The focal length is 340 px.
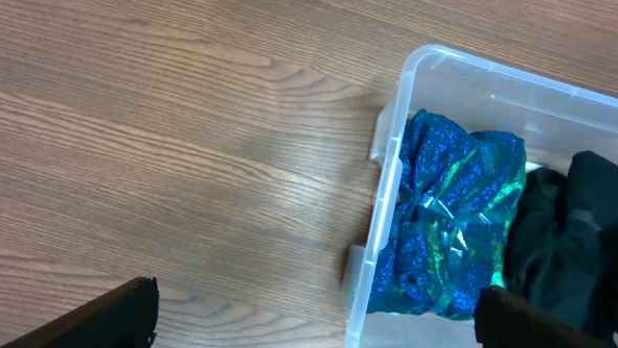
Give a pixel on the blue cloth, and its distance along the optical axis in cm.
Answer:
(449, 229), 33.5 cm

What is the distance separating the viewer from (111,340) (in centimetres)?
7.6

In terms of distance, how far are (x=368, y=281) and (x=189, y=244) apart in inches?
8.52

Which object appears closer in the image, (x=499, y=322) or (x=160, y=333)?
(x=499, y=322)

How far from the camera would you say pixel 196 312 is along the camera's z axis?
378 millimetres

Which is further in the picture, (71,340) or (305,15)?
(305,15)

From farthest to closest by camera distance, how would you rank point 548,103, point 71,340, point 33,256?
point 33,256
point 548,103
point 71,340

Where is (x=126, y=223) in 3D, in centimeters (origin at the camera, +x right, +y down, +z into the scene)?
(-20.2, 5.5, 37.9)

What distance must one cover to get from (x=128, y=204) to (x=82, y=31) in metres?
0.204

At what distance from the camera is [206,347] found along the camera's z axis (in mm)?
377

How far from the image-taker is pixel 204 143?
0.392 meters

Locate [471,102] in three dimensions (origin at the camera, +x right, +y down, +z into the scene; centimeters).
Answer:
(17.0, -7.4, 34.6)

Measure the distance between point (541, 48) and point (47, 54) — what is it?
23.92 inches

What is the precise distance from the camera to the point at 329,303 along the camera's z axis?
1.285ft

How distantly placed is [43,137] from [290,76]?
283 millimetres

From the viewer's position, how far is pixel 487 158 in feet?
1.151

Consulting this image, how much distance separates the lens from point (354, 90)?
0.413 m

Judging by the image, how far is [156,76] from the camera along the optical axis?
1.290 ft
